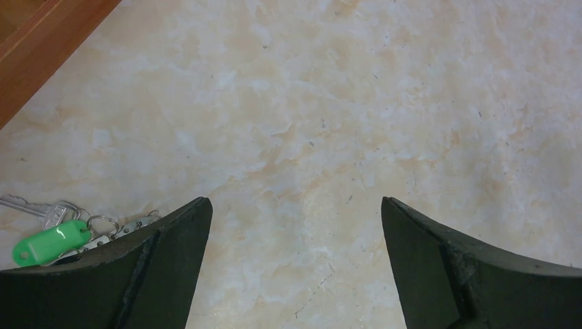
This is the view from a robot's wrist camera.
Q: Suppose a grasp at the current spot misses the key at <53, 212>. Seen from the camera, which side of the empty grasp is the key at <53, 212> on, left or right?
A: left
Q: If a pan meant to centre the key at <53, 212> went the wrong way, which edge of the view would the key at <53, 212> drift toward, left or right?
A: left
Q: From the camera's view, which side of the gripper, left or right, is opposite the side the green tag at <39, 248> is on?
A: right
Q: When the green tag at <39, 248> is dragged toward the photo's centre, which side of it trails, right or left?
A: left
